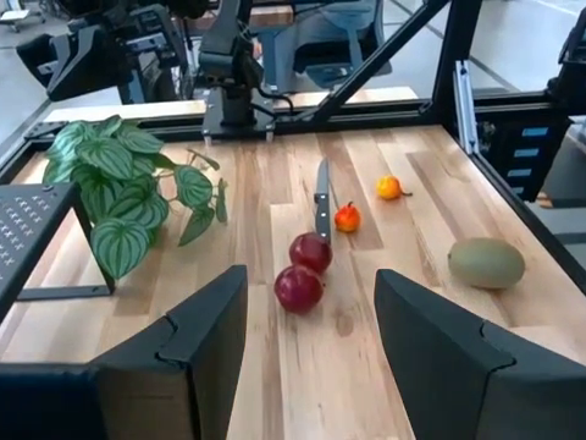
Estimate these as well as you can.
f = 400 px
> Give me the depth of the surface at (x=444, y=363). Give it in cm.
7.2 centimeters
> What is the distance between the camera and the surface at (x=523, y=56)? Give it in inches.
142.4 inches
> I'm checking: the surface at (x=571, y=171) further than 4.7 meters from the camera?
Nope
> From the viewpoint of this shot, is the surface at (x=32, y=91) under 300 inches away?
Yep
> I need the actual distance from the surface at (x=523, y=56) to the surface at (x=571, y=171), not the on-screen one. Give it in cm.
184.1 centimeters
